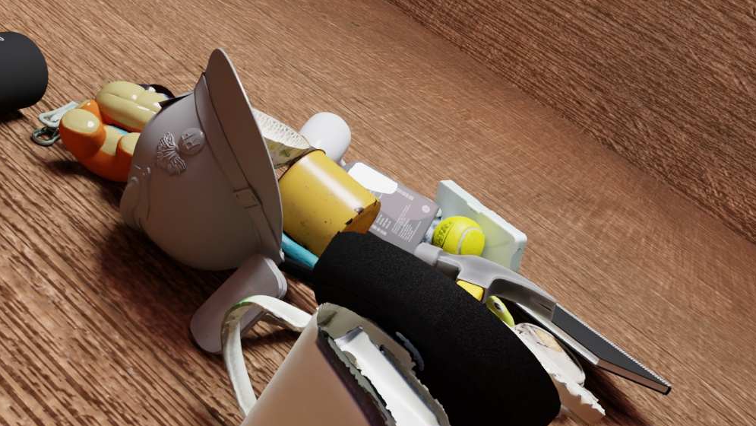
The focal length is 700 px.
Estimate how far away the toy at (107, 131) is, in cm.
73.9
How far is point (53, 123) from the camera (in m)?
0.719
